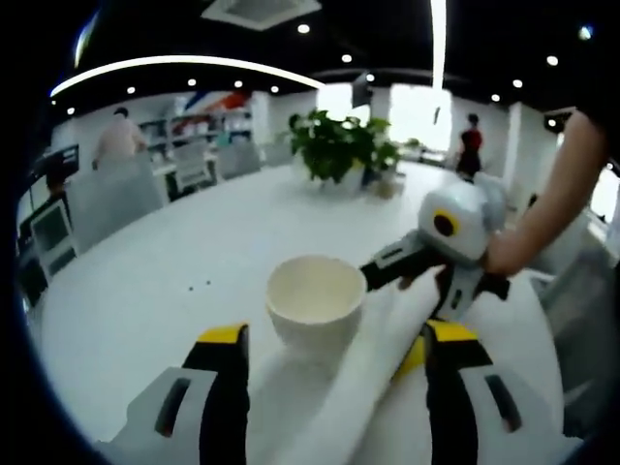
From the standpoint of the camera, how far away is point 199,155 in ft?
6.87

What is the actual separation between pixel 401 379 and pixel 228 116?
237.04 inches

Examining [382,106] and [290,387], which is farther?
[382,106]

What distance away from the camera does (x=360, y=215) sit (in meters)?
0.56

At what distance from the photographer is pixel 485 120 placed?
3.45 m

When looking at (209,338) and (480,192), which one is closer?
(209,338)

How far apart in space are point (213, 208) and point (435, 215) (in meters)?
0.65

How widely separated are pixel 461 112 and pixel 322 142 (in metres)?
5.35

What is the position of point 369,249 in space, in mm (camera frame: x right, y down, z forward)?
(75, 22, 410)

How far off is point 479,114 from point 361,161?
539.4cm

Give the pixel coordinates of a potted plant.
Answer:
[341,147]

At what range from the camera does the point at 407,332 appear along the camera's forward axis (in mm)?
235

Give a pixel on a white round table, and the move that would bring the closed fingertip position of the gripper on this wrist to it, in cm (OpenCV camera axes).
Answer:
[174,281], offset (-28.3, 2.7, 16.5)

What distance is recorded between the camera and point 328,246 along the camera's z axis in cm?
41.5

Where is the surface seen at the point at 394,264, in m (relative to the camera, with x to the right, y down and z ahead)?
(0.068, 0.029, 0.216)

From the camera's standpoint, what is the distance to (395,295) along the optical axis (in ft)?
0.97

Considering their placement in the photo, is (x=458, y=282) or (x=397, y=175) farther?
(x=397, y=175)

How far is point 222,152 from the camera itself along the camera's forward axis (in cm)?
226.9

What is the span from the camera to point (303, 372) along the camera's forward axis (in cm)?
18.8
